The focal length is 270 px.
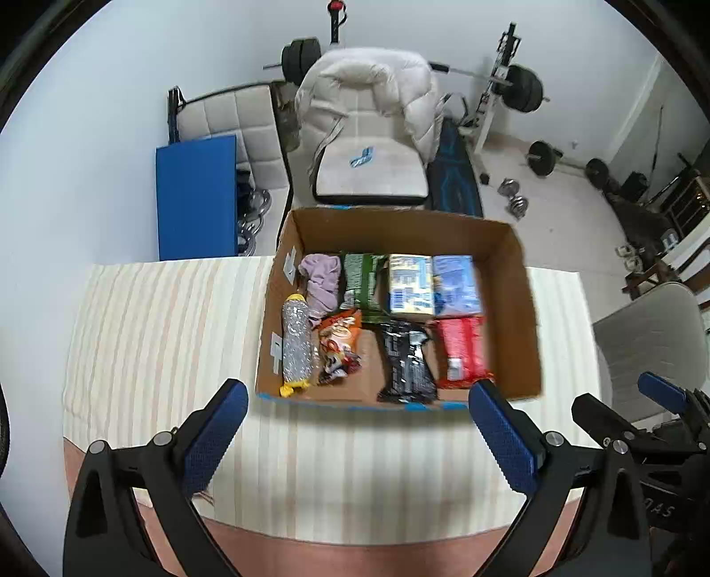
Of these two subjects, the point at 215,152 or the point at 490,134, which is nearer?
the point at 215,152

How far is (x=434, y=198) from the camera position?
50.90 inches

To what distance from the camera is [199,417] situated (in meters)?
0.080

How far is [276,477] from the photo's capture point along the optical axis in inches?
12.60

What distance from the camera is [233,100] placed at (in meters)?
0.638

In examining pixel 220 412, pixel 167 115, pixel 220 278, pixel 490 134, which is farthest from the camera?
pixel 490 134

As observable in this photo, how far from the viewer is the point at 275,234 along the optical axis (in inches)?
33.66

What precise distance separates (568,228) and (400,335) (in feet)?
6.005

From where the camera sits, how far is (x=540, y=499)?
4.5 centimetres

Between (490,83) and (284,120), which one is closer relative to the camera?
(490,83)

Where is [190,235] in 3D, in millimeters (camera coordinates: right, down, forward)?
(-535, -205, 747)

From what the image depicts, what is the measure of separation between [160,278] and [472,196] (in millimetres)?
1416

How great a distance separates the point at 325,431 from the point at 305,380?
0.083m

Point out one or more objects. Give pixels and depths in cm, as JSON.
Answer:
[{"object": "orange snack bag", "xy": [339, 339], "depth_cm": 34.4}, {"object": "striped table", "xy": [169, 318], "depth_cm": 41.5}, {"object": "red packet", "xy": [463, 349], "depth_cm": 35.1}, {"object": "blue pack", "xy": [456, 286], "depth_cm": 38.5}, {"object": "black packet", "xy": [405, 361], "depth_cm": 36.2}, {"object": "cardboard box", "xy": [519, 318], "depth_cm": 32.8}]

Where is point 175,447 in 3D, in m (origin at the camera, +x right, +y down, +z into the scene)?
(-0.059, 0.048, 0.064)

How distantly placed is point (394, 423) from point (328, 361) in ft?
0.422

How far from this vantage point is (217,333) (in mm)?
407

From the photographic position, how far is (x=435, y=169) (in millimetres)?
1332
